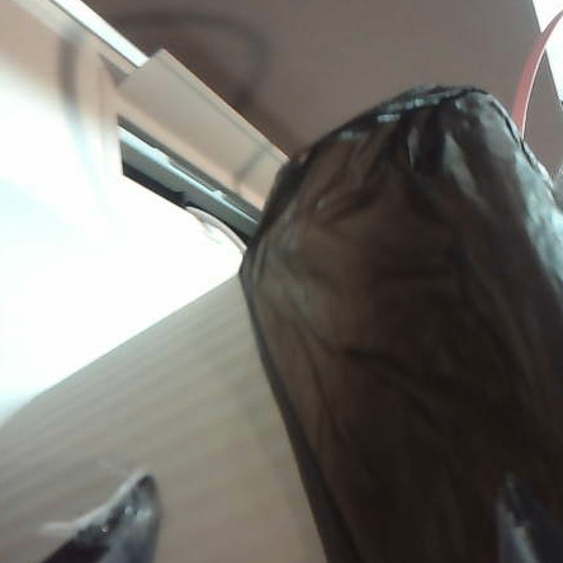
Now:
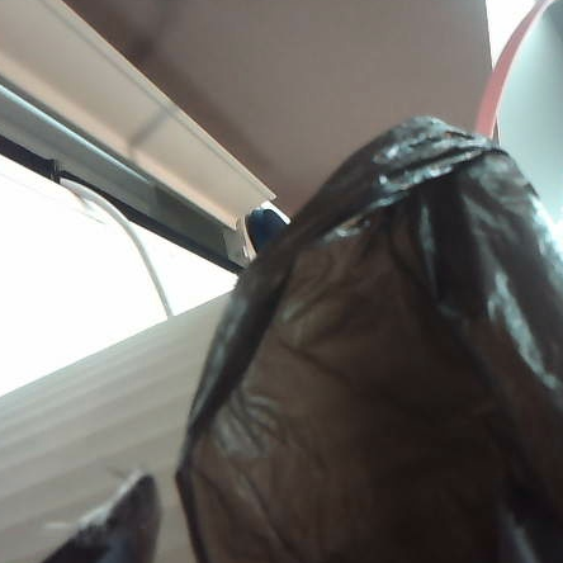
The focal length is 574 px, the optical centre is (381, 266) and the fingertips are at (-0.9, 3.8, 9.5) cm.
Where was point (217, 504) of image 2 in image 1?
[268, 307]
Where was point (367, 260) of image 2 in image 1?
[370, 158]
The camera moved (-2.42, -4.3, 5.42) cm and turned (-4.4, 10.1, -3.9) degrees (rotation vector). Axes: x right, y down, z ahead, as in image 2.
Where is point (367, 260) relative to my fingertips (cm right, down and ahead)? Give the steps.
Same point in image 1: (370, 158)
Lens distortion: small
Without the rotation = (370, 158) rotated by (4.4, -10.1, 3.9) degrees = (276, 105)
Shift in y = 105 - 260 = -155 px
Pixels from centre = 105 - 266 = -161 px
Depth = (focal length * move down - pixels from centre * move ahead) / shift = (574 * (-4.3) - (-161) * 5.42) / (-155) = (-2468.2 - (-872.62)) / (-155) = -1595.58 / (-155) = 10.3 cm
Right of the camera = (x - centre x) * depth / focal length = (367 - 381) * 10.3 / 574 = -0.3 cm
Down from the camera = (y - centre y) * depth / focal length = (260 - 266) * 10.3 / 574 = -0.1 cm
Offset = (right, down, depth) - fingertips = (-0.3, -0.1, 10.3) - (-0.9, 3.8, 9.5) = (0.6, -3.9, 0.8) cm
Is that point where the fingertips would close? no
